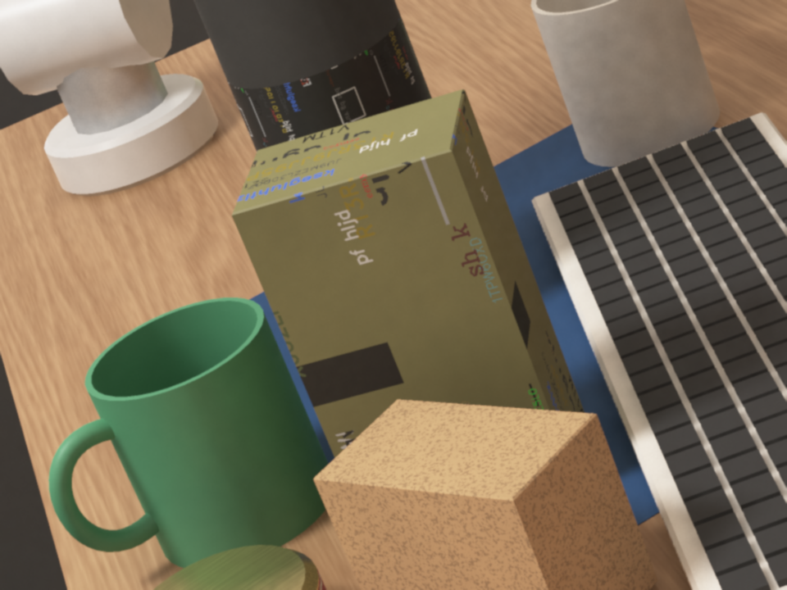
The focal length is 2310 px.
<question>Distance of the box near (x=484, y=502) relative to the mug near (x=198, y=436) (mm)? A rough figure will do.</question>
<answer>193 mm</answer>
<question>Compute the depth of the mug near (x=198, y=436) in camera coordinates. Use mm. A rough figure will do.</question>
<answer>It's roughly 981 mm from the lens.</answer>
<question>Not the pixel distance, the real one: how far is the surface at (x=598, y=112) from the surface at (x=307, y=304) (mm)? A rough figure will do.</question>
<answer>Close to 351 mm.</answer>
